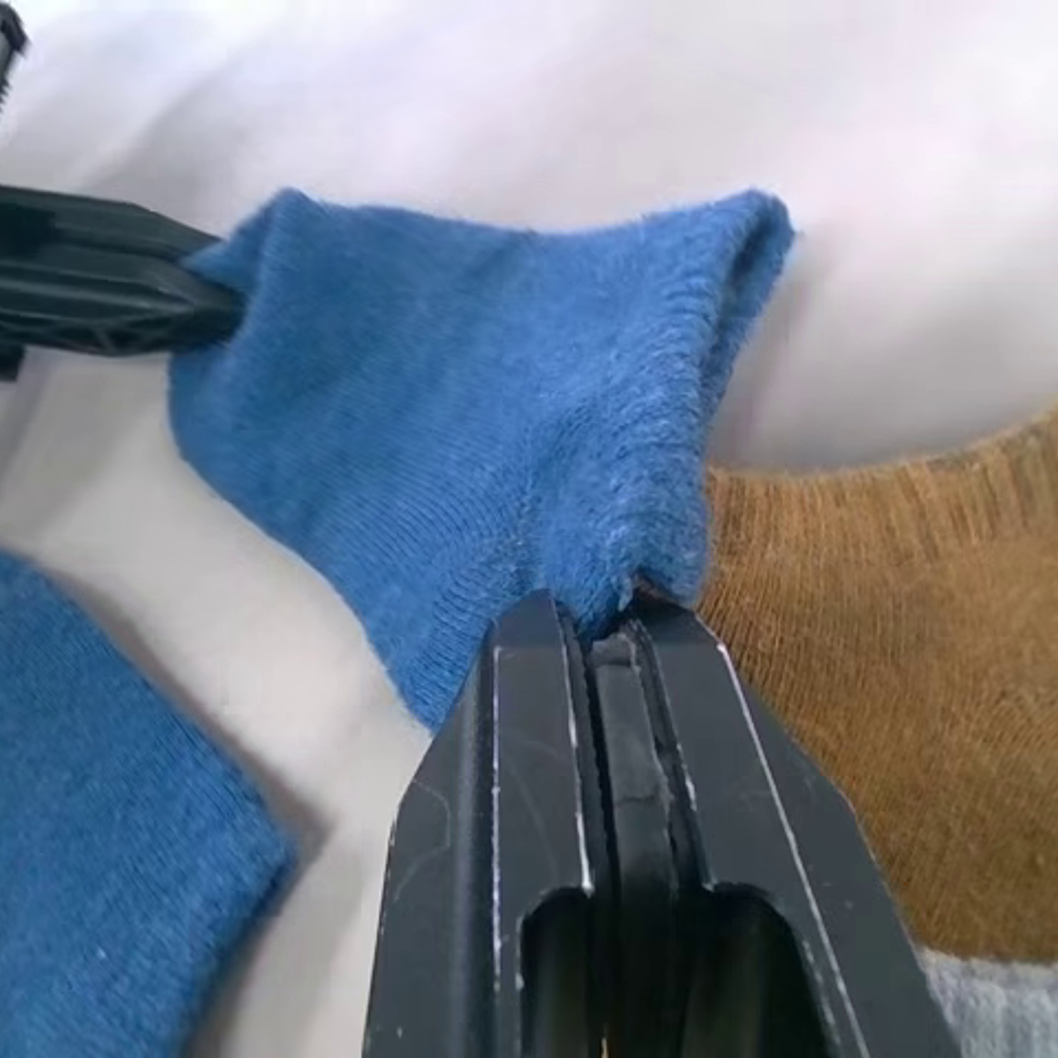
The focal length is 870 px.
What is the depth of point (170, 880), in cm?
13.9
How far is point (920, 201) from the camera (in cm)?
15.3
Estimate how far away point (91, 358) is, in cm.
22.4
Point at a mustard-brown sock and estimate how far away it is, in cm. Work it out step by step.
Location: (966, 686)
Opposite edges: (954, 455), (954, 953)
Size in pixels = 953 - 455 = 498 px
Real size ~ 6.3 cm
Distance from the camera = focal length * real size / size in pixels = 870 * 6.3 / 498 = 11.0 cm
